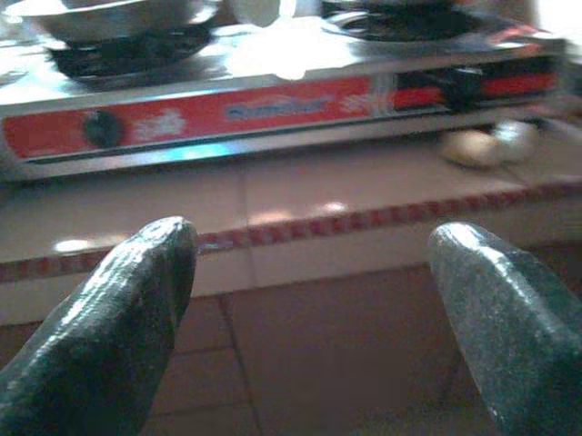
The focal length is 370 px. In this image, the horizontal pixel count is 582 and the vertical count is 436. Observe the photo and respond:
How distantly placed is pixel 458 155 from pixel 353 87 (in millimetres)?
135

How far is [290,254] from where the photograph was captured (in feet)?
1.175

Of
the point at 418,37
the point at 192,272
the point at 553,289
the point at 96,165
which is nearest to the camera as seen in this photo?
the point at 553,289

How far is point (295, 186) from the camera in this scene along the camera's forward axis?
0.391 meters

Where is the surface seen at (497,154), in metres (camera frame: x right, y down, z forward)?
(0.222, -0.062, 0.386)

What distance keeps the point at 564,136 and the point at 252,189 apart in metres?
0.374

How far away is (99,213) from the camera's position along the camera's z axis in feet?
1.256

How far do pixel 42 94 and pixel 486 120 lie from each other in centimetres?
50.5

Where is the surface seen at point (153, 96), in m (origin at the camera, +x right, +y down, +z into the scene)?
(-0.146, -0.125, 0.395)

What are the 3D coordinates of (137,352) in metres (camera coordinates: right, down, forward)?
(-0.027, 0.025, 0.066)

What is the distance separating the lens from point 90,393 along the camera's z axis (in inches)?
2.21

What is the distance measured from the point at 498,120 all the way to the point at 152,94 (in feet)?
1.294

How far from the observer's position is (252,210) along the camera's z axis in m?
0.366

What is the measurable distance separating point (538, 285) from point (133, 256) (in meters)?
0.076

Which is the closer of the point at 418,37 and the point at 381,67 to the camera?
the point at 381,67

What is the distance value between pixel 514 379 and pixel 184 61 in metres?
0.495

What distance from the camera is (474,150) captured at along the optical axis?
1.247 ft

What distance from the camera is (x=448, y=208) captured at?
355 millimetres

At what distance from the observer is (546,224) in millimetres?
389

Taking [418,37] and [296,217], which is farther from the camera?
[418,37]

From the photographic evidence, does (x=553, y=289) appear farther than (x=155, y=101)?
No

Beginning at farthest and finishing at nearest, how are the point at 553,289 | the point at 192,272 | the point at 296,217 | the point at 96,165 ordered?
the point at 96,165
the point at 296,217
the point at 192,272
the point at 553,289

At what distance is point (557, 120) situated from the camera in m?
0.464
